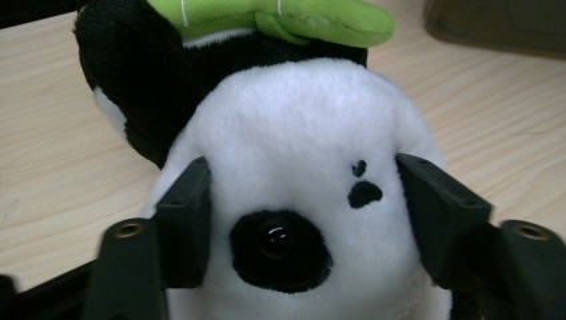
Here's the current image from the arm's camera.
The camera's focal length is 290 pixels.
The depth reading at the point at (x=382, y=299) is 7cm.
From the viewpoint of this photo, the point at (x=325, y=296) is 8cm away.
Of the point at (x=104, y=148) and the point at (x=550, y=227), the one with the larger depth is the point at (x=104, y=148).
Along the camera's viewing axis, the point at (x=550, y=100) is 22cm out.
